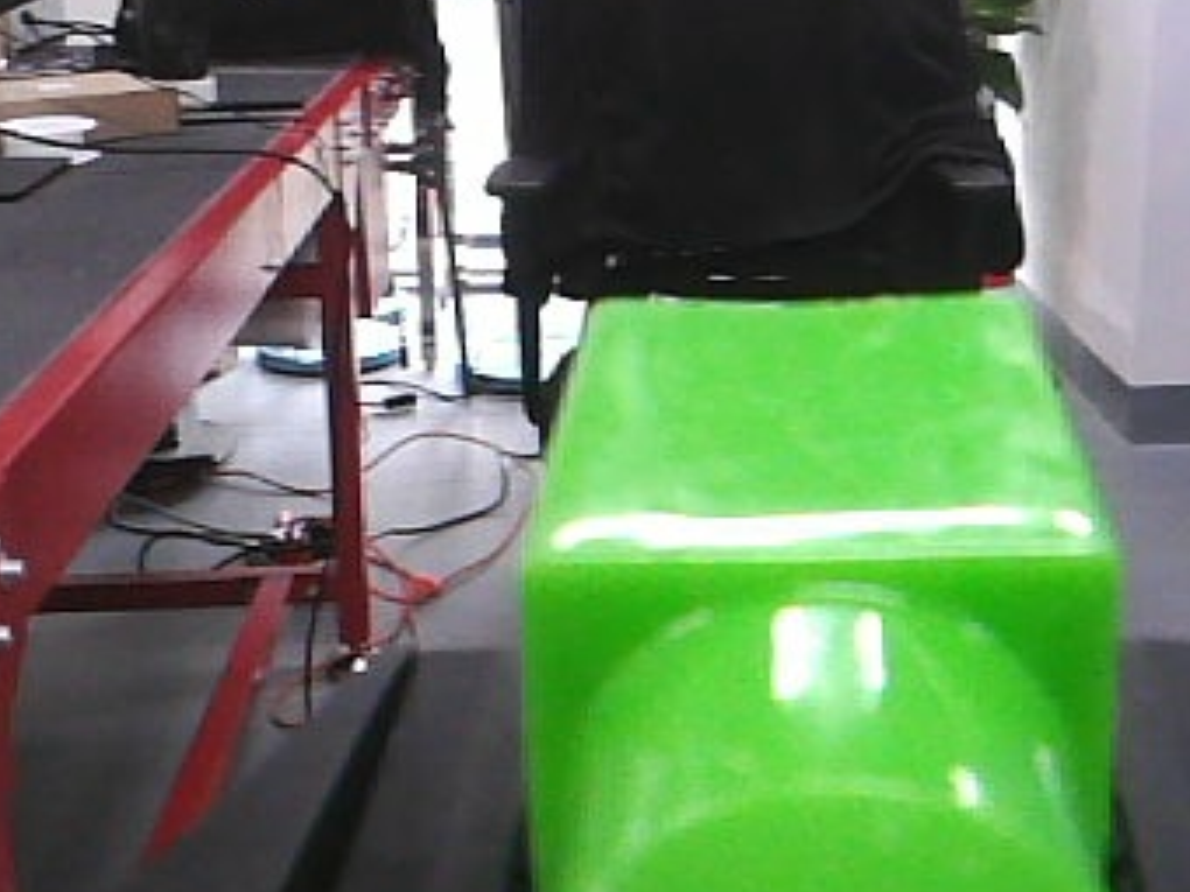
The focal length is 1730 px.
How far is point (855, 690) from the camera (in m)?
0.083
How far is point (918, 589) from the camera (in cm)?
8.8
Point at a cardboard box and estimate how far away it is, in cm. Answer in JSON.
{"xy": [120, 99], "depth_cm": 193.7}
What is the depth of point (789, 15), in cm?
204.0
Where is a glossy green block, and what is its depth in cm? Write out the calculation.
Pixel: (820, 568)
Edges: (530, 747), (1111, 736)
Size in the image = √((1111 − 530)² + (747 − 736)²) = 581 px
Real size ≈ 3.0 cm
Distance from the camera = focal length × real size ÷ size in the image = 1730 × 3.0 ÷ 581 = 8.9 cm
